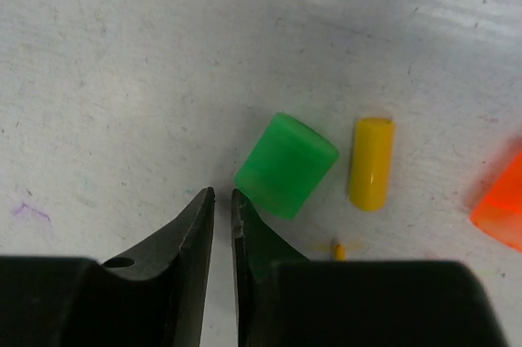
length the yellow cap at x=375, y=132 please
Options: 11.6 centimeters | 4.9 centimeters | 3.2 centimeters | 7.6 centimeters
3.2 centimeters
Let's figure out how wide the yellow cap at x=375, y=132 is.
1.2 centimeters.
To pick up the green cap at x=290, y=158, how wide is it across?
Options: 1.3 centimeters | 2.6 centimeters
2.6 centimeters
